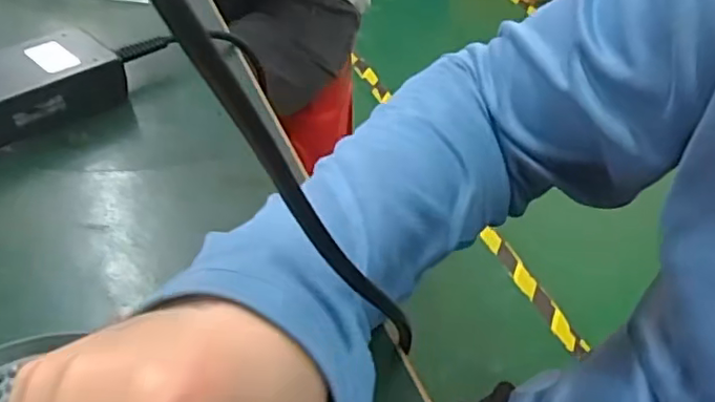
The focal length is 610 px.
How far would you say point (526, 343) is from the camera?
1.304 metres

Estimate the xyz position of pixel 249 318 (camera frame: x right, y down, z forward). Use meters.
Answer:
(-0.031, 0.033, 0.172)

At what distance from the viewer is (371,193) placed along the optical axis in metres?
0.250

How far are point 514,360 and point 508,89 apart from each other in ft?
3.547

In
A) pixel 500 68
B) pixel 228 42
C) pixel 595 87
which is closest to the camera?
pixel 595 87

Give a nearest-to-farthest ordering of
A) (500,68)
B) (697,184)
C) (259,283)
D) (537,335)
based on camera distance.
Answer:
(259,283) → (697,184) → (500,68) → (537,335)

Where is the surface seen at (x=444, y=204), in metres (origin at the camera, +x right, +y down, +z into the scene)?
(0.041, 0.002, 0.285)

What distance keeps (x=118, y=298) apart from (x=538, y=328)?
117.9cm

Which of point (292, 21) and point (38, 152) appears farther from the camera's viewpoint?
point (292, 21)

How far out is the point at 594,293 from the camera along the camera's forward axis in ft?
4.234

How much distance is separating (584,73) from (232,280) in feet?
0.603

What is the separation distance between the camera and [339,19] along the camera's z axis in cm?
90.1

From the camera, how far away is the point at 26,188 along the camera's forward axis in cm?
33.9

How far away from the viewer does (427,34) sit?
2.305 m

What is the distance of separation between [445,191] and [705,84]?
0.113 meters

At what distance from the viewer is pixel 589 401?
34.5cm

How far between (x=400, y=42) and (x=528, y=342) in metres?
1.234

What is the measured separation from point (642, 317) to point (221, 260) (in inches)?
9.62

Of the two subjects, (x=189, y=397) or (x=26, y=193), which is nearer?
(x=189, y=397)

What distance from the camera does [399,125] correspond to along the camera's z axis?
0.306 meters

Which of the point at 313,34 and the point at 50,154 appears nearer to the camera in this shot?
the point at 50,154

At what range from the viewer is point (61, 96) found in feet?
1.148

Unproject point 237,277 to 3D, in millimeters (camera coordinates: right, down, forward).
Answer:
(-36, 23, 184)
